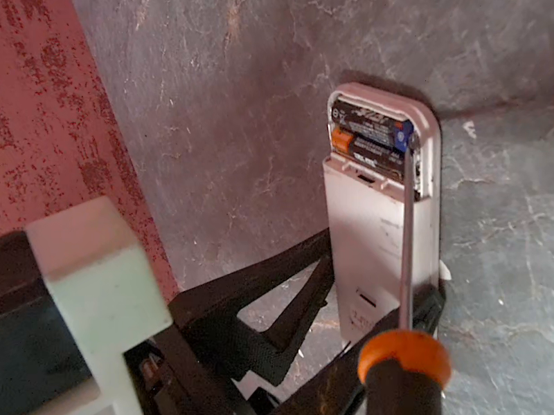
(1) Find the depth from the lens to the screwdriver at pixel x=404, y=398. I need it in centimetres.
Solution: 8.3
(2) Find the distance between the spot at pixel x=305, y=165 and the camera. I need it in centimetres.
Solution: 24.6
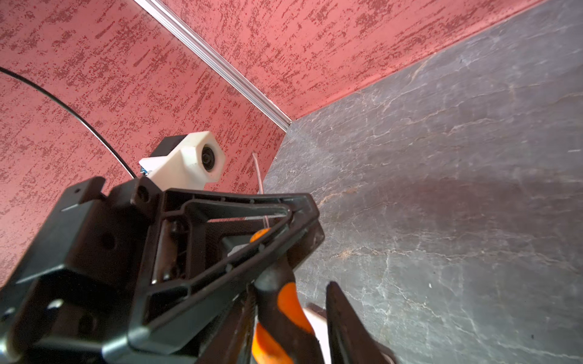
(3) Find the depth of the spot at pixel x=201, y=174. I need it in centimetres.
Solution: 15.7
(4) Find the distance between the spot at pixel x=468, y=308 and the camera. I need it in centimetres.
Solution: 17.4
